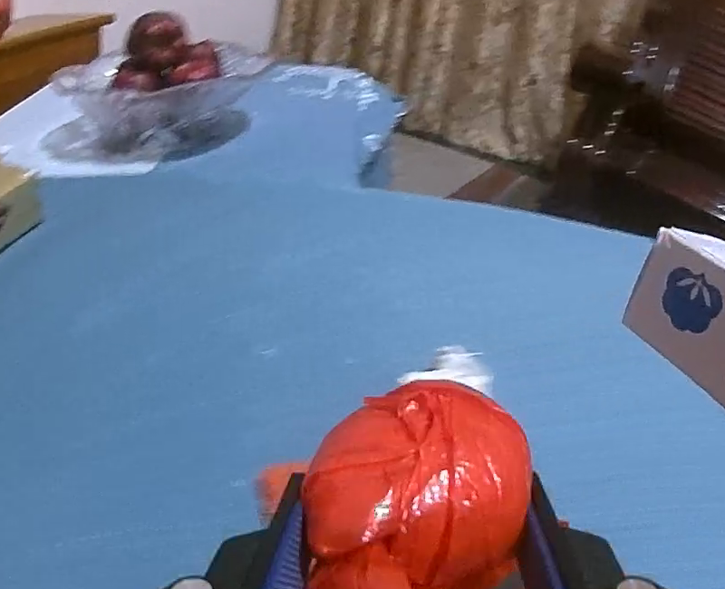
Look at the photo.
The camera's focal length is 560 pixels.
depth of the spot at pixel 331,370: 0.322 m
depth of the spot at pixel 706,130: 1.451 m
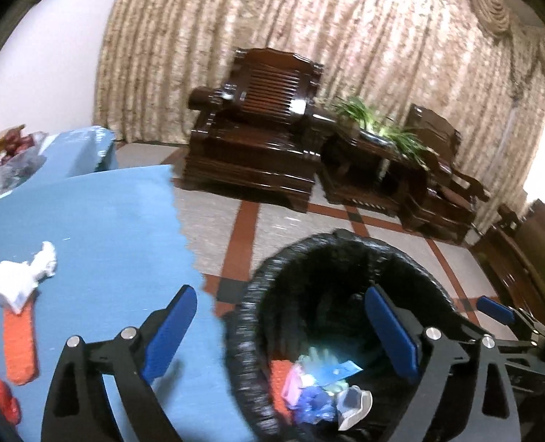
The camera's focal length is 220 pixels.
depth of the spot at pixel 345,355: 0.386 m
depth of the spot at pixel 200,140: 1.150 m
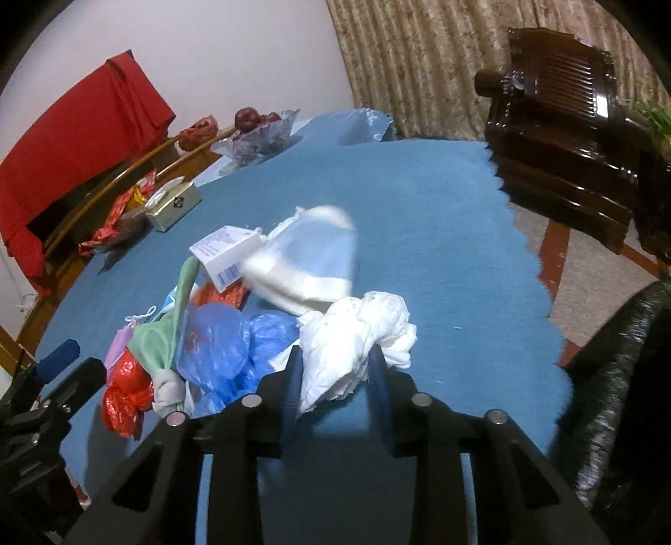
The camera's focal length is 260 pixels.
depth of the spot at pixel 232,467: 0.047 m
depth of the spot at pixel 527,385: 0.111 m
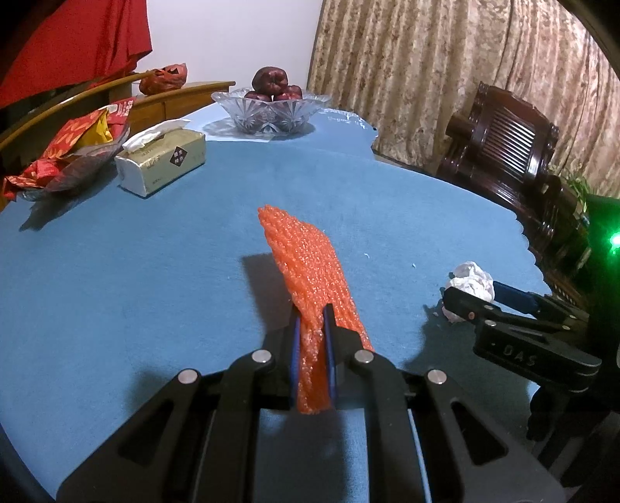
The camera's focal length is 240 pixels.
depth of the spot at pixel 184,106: 0.867 m
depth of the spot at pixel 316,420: 0.114 m
